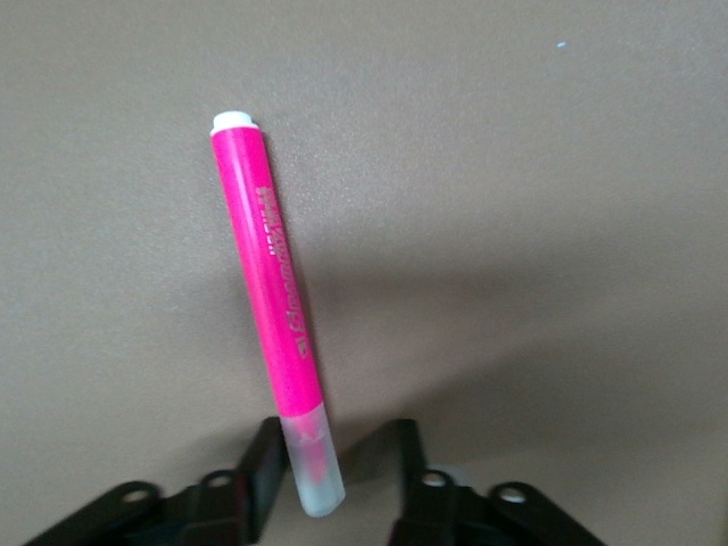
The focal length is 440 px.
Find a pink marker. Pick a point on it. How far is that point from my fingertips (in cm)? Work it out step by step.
Where the fingertips would meet: at (339, 444), depth: about 16.4 cm
Pink marker: at (236, 137), depth: about 12.7 cm
Ahead = object depth - fingertip depth = 12.7 - 16.4 = -3.7 cm
Right of the fingertips: about -2.8 cm
Down from the fingertips: about -10.3 cm
Straight-line distance = sqrt(ahead^2 + right^2 + down^2) = sqrt((-3.7)^2 + (-2.8)^2 + (-10.3)^2) = 11.3 cm
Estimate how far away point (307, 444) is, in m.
0.140
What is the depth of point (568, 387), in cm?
14.7
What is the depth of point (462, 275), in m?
0.142
